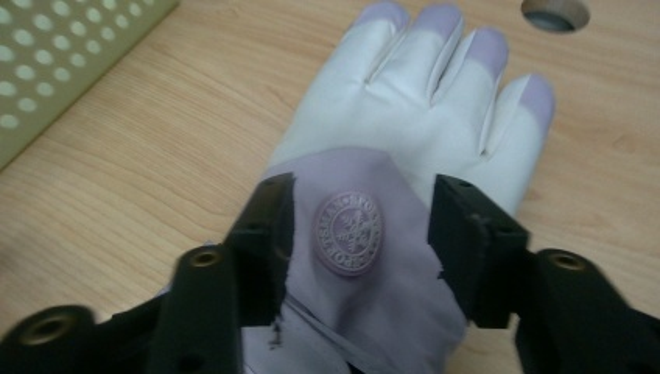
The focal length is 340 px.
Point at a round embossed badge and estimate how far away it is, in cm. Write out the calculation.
Location: (349, 220)
Edges: (348, 192), (348, 275)
Size in the image = 275 - 192 = 83 px
Physical size ≈ 2.3 cm
Depth = focal length * physical size / size in the image = 340 * 2.3 / 83 = 9.4 cm
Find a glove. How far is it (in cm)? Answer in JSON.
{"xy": [403, 119], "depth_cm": 11.9}
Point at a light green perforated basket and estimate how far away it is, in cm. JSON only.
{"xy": [64, 36], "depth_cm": 22.5}
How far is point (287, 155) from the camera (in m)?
0.13
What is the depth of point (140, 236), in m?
0.20
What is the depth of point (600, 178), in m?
0.20
